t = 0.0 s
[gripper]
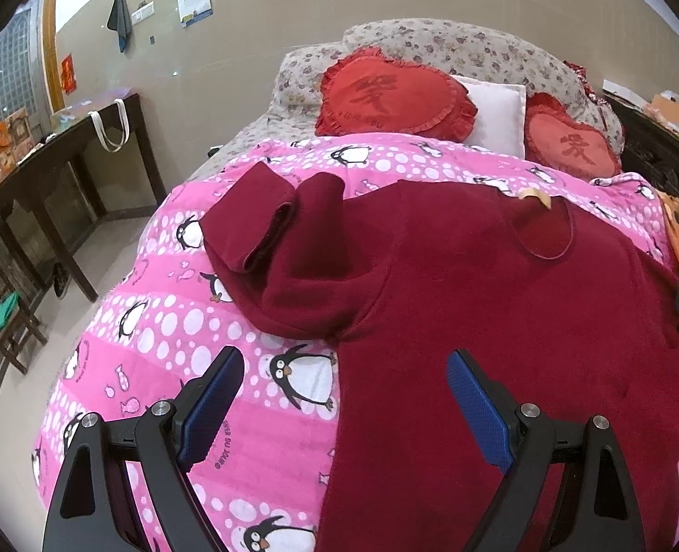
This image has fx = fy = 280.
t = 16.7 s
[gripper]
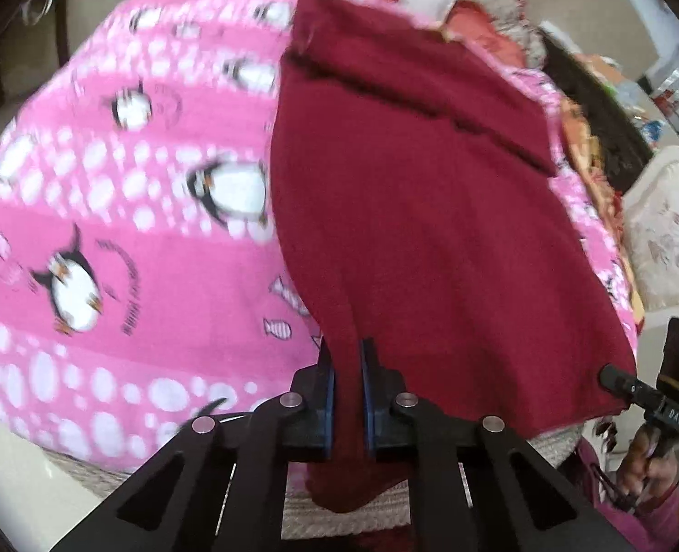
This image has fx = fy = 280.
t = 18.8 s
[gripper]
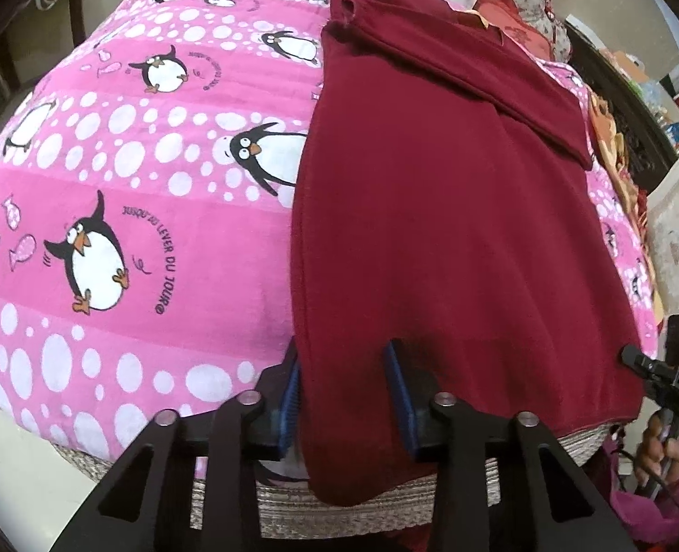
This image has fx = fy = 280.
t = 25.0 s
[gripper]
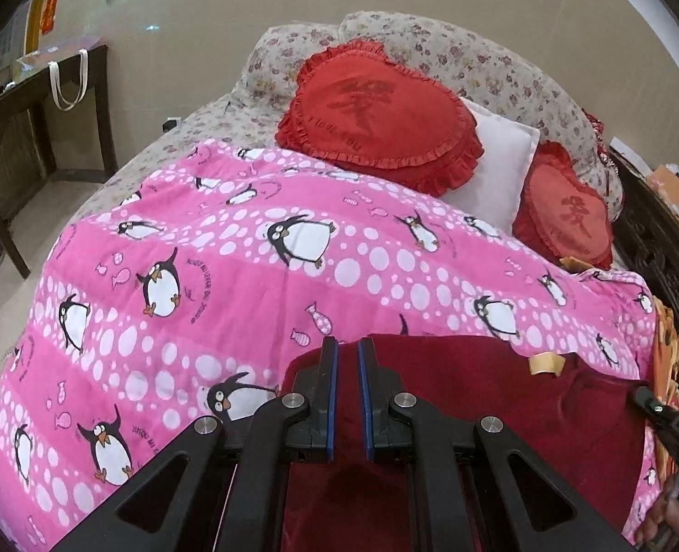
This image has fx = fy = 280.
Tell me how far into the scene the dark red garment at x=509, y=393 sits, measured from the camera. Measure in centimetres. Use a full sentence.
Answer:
In this image, the depth of the dark red garment at x=509, y=393 is roughly 15.9 cm.
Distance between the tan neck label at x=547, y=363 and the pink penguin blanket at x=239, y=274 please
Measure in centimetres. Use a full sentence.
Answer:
Taking depth into account, the tan neck label at x=547, y=363 and the pink penguin blanket at x=239, y=274 are 25.3 cm apart.
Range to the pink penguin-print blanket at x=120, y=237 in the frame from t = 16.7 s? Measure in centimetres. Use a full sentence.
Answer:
The distance between the camera and the pink penguin-print blanket at x=120, y=237 in the frame from t = 16.7 s comes out to 12.0 cm.
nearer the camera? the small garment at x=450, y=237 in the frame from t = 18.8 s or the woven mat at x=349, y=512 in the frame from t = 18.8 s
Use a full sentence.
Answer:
Depth-wise, of the small garment at x=450, y=237 in the frame from t = 18.8 s and the woven mat at x=349, y=512 in the frame from t = 18.8 s, the nearer is the woven mat.
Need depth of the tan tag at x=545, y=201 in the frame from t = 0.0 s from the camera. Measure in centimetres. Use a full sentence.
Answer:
From where the picture was taken, the tan tag at x=545, y=201 in the frame from t = 0.0 s is about 25.4 cm away.
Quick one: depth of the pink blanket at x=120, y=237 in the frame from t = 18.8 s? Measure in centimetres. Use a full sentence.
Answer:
The range from the camera to the pink blanket at x=120, y=237 in the frame from t = 18.8 s is 10.1 cm.
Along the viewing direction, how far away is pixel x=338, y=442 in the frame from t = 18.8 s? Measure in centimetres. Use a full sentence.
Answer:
The distance from the camera to pixel x=338, y=442 in the frame from t = 18.8 s is 9.6 cm.
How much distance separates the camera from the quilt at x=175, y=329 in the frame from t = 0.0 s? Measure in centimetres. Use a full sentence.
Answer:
The z-distance from the camera to the quilt at x=175, y=329 in the frame from t = 0.0 s is 21.4 cm.
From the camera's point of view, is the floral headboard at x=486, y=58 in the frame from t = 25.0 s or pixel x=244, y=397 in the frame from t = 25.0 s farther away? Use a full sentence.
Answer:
Of pixel x=244, y=397 in the frame from t = 25.0 s and the floral headboard at x=486, y=58 in the frame from t = 25.0 s, the one farther from the camera is the floral headboard at x=486, y=58 in the frame from t = 25.0 s.
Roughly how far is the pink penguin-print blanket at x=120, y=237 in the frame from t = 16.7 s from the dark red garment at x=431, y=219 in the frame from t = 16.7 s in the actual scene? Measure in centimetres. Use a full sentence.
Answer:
The direct distance between the pink penguin-print blanket at x=120, y=237 in the frame from t = 16.7 s and the dark red garment at x=431, y=219 in the frame from t = 16.7 s works out to 19.8 cm.
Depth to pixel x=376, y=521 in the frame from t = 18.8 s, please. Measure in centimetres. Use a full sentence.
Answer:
From where the picture was taken, pixel x=376, y=521 in the frame from t = 18.8 s is about 10.9 cm away.
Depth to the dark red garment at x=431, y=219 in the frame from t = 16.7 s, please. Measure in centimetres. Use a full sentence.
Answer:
From the lens, the dark red garment at x=431, y=219 in the frame from t = 16.7 s is about 18.8 cm away.
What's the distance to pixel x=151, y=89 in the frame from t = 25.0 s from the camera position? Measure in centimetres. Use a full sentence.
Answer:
Pixel x=151, y=89 in the frame from t = 25.0 s has a depth from the camera of 86.0 cm.
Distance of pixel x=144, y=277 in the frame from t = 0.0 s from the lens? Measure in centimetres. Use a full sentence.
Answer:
The distance between the lens and pixel x=144, y=277 in the frame from t = 0.0 s is 28.5 cm.
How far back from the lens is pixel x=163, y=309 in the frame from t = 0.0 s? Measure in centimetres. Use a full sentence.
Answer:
From the look of it, pixel x=163, y=309 in the frame from t = 0.0 s is 22.5 cm from the camera.
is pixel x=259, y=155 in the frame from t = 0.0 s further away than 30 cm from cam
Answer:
yes
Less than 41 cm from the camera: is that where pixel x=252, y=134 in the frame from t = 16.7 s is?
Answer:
yes
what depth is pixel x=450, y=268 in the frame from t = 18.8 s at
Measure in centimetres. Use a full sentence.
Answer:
Pixel x=450, y=268 in the frame from t = 18.8 s appears at a camera distance of 14.3 cm.
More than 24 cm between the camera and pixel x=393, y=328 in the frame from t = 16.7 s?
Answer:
no
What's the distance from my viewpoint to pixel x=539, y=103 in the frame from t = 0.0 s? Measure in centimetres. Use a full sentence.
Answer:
Pixel x=539, y=103 in the frame from t = 0.0 s has a depth from the camera of 61.9 cm.
